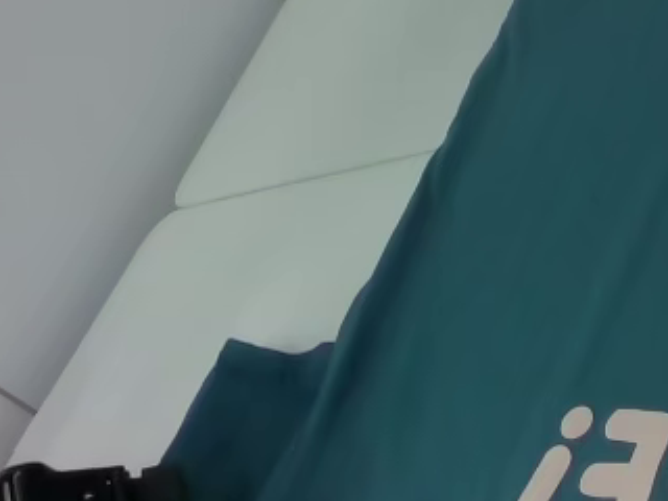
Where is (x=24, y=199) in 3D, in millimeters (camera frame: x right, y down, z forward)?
(-222, -37, 914)

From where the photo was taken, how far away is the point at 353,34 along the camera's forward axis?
0.856 meters

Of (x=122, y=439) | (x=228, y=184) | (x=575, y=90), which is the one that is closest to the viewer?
(x=575, y=90)

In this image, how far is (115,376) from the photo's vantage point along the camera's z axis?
2.668ft

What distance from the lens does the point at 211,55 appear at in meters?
0.996

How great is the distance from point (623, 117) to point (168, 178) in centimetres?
50.0

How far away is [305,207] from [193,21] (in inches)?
11.90

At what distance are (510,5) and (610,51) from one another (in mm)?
131

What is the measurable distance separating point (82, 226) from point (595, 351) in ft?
1.806

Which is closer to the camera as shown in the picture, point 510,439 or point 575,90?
point 510,439

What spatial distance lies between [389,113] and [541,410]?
30.1 cm

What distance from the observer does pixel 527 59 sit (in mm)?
636

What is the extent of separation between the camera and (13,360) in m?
0.910

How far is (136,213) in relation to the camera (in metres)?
0.959

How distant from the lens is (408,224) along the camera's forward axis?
2.046 feet

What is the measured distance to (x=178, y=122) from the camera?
0.979m

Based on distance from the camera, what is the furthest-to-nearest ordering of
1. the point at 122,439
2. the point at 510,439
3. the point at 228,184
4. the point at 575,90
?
the point at 228,184 > the point at 122,439 > the point at 575,90 > the point at 510,439

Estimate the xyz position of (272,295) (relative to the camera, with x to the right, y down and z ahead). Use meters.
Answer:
(-0.034, 0.025, 0.710)

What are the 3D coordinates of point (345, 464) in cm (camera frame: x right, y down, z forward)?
(0.5, 9.1, 54.4)

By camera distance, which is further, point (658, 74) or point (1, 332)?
point (1, 332)

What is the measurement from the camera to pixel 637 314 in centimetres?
46.2

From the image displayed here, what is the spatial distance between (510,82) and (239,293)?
0.212 metres

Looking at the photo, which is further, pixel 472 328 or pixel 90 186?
pixel 90 186
